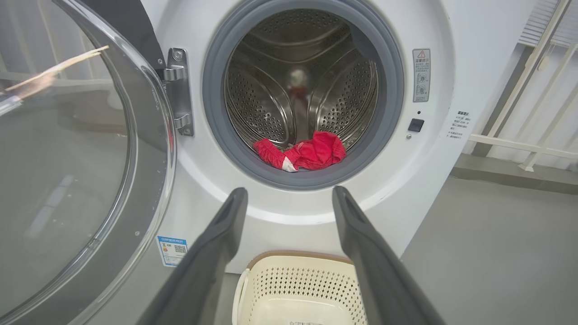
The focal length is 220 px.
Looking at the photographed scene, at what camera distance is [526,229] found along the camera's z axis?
1.002 metres

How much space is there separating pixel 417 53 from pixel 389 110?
0.088 meters

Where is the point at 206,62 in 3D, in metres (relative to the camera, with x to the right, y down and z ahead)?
(-0.126, -0.166, 0.327)

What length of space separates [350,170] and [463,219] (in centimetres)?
89.3

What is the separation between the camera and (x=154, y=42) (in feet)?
0.866

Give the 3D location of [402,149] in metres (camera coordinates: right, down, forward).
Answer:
(0.202, -0.042, 0.393)

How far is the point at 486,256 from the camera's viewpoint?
0.803 metres

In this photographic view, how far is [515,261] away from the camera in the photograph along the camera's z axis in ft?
2.637

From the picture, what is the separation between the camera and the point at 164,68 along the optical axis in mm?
291

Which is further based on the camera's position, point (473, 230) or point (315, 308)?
point (473, 230)

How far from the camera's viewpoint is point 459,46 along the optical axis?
0.975ft

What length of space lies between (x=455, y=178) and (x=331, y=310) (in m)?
1.088

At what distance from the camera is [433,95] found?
34.4 centimetres

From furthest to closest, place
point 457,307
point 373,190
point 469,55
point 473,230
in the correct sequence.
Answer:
point 473,230, point 457,307, point 373,190, point 469,55

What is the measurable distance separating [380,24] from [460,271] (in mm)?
815

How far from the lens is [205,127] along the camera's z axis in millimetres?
382

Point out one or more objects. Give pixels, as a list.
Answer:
- open door [67, 158]

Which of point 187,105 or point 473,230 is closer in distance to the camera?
point 187,105
